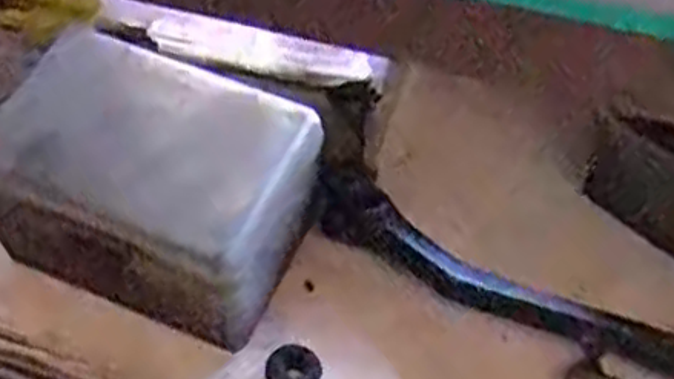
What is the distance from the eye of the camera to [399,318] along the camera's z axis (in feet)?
1.23

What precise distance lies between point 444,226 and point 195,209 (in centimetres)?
11.9

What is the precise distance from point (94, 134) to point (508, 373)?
0.598ft

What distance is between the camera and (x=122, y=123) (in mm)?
347

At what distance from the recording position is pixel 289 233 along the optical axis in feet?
1.24

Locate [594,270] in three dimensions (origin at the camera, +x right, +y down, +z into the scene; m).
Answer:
(0.107, 0.034, 0.393)

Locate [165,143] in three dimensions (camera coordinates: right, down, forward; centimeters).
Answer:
(-6.4, -1.7, 34.6)

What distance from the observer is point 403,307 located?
0.38 m

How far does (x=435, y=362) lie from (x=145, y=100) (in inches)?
5.92

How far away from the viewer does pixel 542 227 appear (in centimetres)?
39.7

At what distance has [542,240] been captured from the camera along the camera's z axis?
397 mm

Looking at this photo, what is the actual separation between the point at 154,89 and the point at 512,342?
0.556 ft

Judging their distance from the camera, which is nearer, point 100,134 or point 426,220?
point 100,134

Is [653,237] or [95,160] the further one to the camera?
[653,237]

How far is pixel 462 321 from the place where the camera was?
0.37 m

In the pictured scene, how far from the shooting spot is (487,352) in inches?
14.49

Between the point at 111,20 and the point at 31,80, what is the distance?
44mm

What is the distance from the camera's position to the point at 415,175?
39.6 cm

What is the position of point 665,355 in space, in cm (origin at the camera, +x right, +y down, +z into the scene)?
(12.2, 6.2, 35.3)

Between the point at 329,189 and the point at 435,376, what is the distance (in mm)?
88

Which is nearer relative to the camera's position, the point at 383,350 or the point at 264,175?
the point at 264,175
